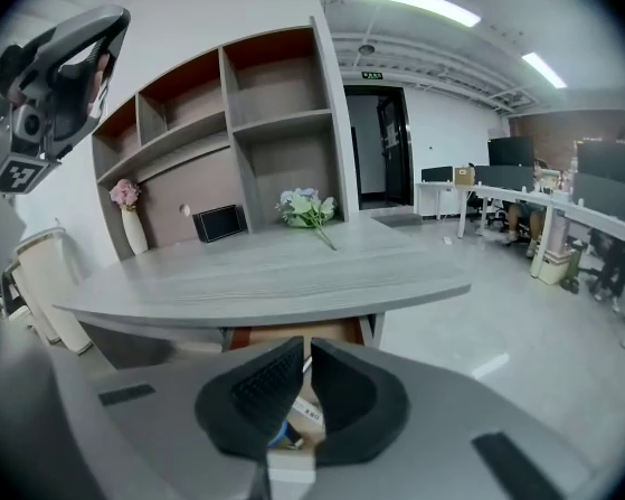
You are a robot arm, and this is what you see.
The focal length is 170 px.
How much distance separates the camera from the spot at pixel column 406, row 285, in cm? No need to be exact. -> 14 cm
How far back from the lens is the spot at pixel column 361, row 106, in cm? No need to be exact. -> 312 cm
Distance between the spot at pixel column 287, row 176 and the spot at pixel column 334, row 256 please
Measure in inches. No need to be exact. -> 15 in
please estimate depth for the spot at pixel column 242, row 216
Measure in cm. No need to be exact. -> 53 cm
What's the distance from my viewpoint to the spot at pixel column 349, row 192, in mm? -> 528 mm
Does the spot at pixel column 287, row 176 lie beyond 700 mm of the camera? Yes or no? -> no
